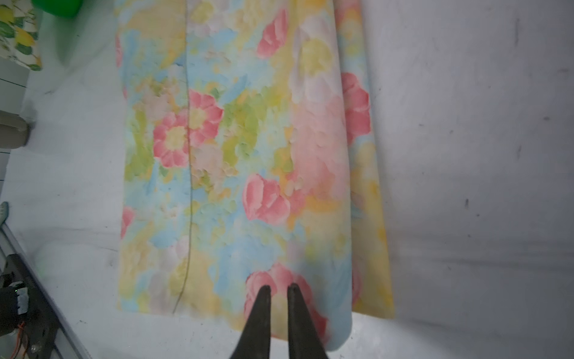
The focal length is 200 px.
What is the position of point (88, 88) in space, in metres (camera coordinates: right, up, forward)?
(-0.289, 0.125, 0.282)

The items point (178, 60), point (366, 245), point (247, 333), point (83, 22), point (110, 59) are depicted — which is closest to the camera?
point (247, 333)

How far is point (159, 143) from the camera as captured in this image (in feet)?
0.546

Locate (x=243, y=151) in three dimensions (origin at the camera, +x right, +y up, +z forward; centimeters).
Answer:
(-3.0, 1.8, 13.9)

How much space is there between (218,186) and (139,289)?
0.335ft

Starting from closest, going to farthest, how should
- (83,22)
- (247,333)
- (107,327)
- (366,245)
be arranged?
(247,333), (366,245), (107,327), (83,22)

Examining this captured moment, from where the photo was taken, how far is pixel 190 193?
0.153m

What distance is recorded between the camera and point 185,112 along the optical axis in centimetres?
16.1

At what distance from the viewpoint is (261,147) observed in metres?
0.133

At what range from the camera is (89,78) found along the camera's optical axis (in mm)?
283

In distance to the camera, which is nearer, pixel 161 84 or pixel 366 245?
pixel 366 245

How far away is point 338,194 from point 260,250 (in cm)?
5.8

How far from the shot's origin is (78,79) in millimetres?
297

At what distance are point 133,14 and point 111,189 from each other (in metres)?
0.181

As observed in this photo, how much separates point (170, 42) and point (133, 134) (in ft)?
0.274

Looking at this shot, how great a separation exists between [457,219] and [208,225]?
0.153 metres

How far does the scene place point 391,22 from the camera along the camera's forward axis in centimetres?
13.0

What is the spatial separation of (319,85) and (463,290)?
5.02 inches

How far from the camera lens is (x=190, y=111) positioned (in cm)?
16.0

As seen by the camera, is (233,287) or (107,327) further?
(107,327)

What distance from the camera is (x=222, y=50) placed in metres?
0.156

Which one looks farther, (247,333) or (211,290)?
(211,290)

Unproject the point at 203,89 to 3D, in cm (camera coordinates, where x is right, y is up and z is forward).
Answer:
(-6.7, 6.7, 15.9)
